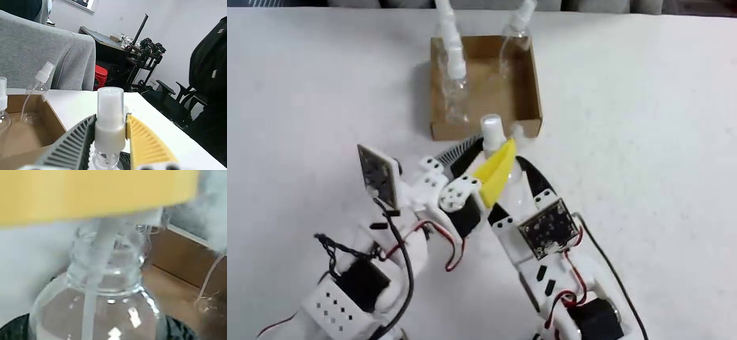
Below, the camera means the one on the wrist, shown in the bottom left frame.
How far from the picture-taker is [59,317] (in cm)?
11.5

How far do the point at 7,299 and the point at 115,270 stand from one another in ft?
0.804

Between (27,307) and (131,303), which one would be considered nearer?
(131,303)

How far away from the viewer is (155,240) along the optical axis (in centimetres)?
39.4

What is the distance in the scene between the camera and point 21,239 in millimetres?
410

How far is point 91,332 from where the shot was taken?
4.41 inches

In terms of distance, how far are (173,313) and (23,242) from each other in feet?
0.574

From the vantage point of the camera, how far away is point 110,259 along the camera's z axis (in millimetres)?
109

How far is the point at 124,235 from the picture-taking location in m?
0.103

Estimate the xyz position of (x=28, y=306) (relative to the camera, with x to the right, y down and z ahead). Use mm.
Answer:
(-76, 46, 334)

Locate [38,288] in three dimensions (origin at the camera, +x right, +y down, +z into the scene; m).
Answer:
(-0.071, 0.032, 0.353)

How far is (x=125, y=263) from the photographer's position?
0.110 metres

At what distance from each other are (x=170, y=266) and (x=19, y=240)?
0.540 ft

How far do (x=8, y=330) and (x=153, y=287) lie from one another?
27.7cm

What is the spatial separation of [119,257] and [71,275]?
1.8 centimetres

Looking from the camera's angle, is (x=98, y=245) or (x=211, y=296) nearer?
(x=98, y=245)

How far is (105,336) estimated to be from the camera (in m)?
0.113

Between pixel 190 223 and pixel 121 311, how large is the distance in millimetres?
398

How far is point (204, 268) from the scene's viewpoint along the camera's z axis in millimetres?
379

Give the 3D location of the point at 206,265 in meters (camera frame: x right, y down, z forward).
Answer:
(0.092, 0.011, 0.378)
